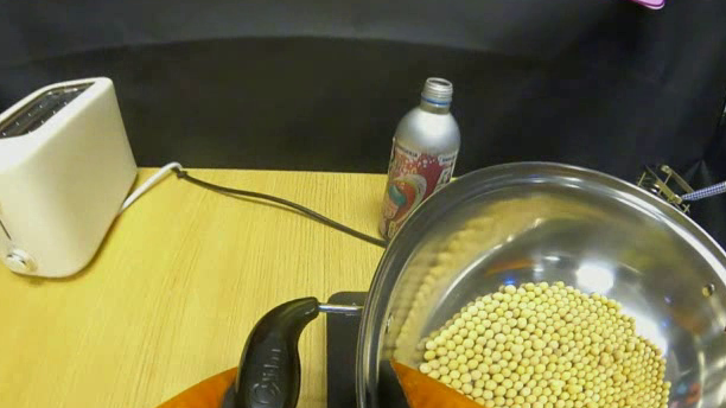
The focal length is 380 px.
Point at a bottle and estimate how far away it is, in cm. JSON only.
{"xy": [424, 145], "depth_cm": 30.1}
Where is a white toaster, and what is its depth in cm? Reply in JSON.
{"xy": [44, 169], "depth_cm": 25.3}
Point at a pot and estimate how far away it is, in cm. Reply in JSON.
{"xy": [535, 222], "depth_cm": 21.3}
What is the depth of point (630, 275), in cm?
20.1
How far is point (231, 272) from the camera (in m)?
0.339
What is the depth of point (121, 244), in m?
0.354
